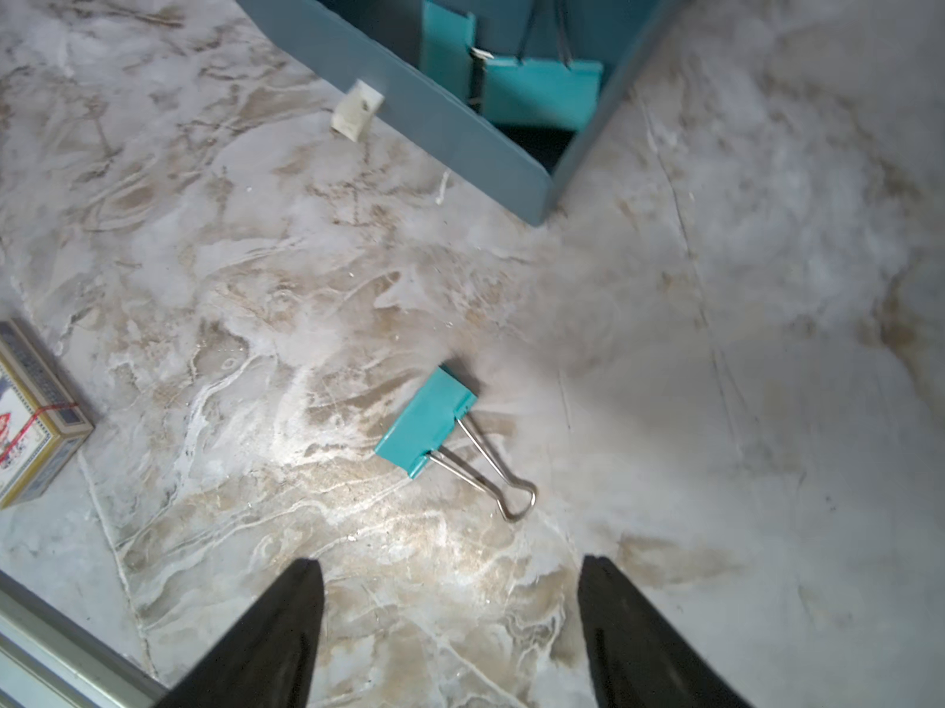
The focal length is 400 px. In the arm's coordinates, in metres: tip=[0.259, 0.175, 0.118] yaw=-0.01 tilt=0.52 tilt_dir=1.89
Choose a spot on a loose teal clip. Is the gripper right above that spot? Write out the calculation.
Loose teal clip: at (425, 422)
Where the gripper would land: (494, 465)
Gap right in the image ~ -0.031 m
Gap up in the image ~ 0.021 m
Image right, in the arm's axes = (cos(yaw), sin(yaw)) = (cos(-0.01), sin(-0.01)) = (1.000, -0.010)
Image up, in the arm's axes = (-sin(yaw), cos(yaw)) = (0.010, 1.000)
Move = gap right * image right + gap up * image up = -0.031 * (1.000, -0.010) + 0.021 * (0.010, 1.000) = (-0.031, 0.021) m
New position = tip + move = (0.259, 0.175) + (-0.031, 0.021) = (0.228, 0.196) m
Distance to move = sqrt((-0.031)**2 + 0.021**2) = 0.037 m
Lined up (within 0.02 m)? 0.037 >= 0.02, so no
